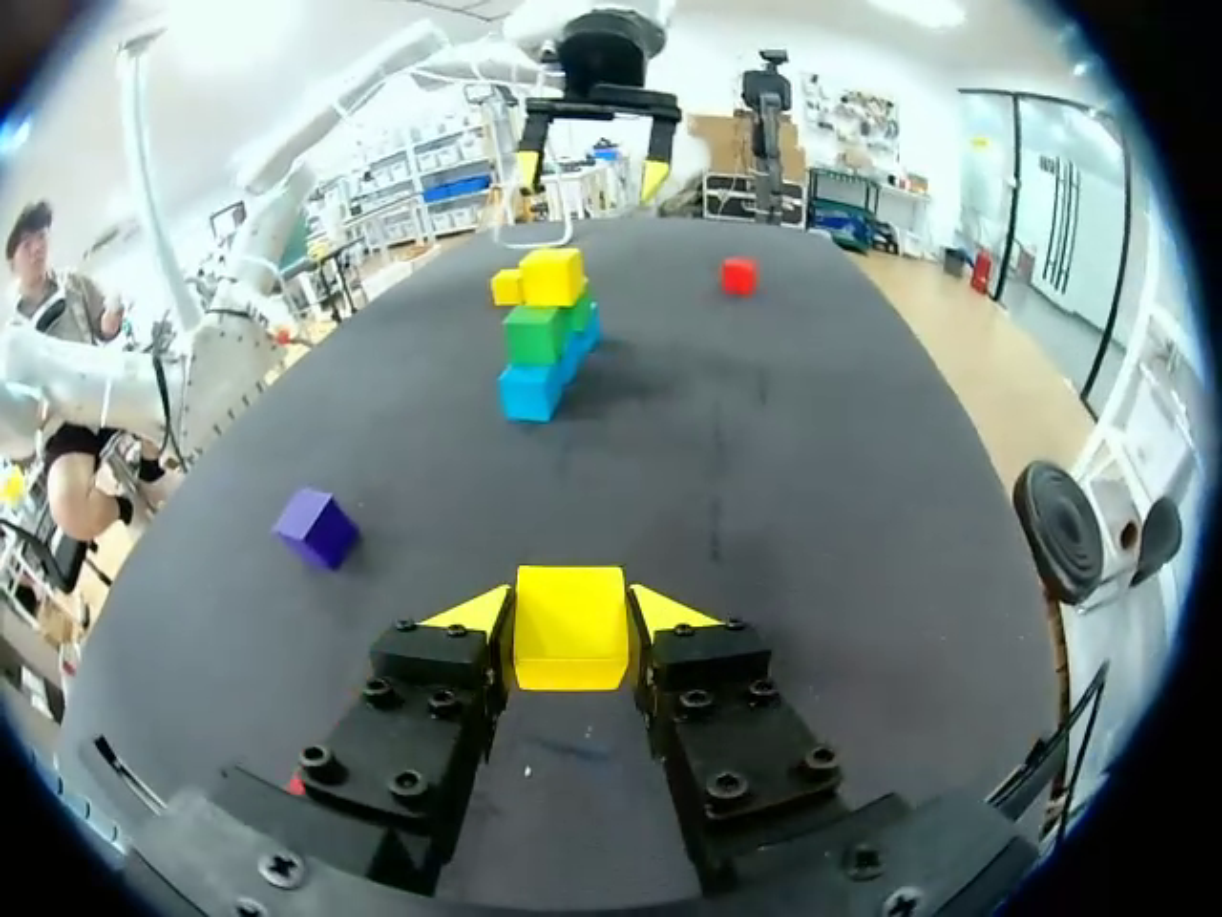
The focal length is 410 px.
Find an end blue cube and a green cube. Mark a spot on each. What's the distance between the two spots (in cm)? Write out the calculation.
End blue cube: pixel (531, 390), depth ≈ 23.6 cm
Green cube: pixel (537, 333), depth ≈ 22.6 cm
Difference across the image ≈ 3.3 cm
Depth difference = 23.6 − 22.6 = 1.0 cm
Straight-line distance = √(difference across the image² + depth difference²) = √(3.3² + 1.0²) = 3.4 cm
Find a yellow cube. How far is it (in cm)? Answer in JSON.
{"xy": [554, 272], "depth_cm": 21.9}
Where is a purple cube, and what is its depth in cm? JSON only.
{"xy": [312, 526], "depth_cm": 16.3}
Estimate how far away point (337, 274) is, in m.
1.320
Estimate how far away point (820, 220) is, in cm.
294.5
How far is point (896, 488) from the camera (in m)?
0.175
